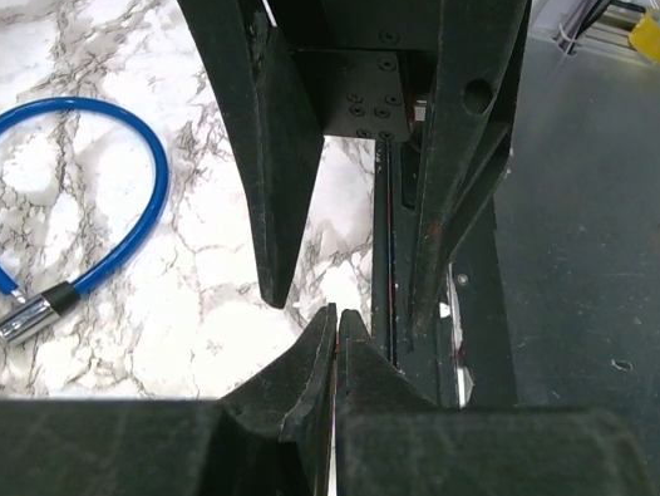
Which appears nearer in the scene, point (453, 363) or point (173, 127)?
point (453, 363)

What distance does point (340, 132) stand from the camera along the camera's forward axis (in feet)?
0.68

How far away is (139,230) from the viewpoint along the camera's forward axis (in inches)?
17.92

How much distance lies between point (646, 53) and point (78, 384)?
0.95 m

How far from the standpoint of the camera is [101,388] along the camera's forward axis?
1.302 feet

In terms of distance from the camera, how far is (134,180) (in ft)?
1.61

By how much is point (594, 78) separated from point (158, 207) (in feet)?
2.22

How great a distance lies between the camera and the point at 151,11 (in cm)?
60.6

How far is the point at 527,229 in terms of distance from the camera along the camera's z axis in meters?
0.57

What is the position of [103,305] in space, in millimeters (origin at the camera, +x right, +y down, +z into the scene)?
(-193, 49, 428)

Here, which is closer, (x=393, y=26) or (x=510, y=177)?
(x=393, y=26)

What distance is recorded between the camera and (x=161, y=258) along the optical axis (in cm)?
46.0

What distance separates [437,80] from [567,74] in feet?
2.39

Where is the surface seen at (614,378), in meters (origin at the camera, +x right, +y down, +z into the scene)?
(0.303, 0.139, 0.500)

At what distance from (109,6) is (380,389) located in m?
0.65

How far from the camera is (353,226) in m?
0.52

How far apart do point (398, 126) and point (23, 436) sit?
17.8 centimetres

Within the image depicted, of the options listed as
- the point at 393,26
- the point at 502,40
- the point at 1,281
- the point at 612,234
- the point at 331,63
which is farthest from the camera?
the point at 612,234

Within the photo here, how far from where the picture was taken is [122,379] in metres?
0.40

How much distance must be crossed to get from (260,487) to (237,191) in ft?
1.56

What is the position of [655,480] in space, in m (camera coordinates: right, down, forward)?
(0.320, 0.228, 0.454)

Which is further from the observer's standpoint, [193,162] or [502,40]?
[193,162]

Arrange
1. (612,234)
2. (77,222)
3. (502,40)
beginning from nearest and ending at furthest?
(502,40) < (77,222) < (612,234)
